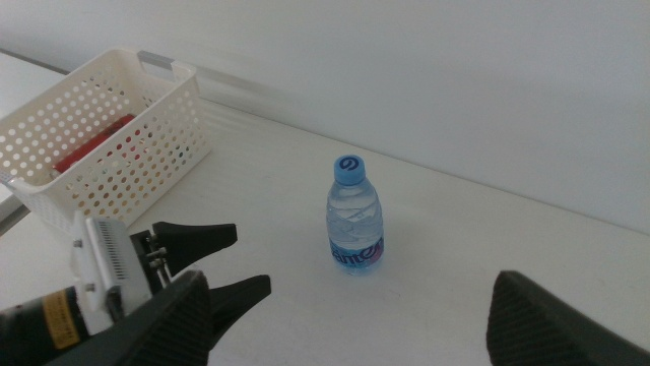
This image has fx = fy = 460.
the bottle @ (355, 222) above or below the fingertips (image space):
above
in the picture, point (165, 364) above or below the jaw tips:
below
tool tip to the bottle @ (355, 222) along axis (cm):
34.3
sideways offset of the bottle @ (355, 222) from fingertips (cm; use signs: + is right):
2.5
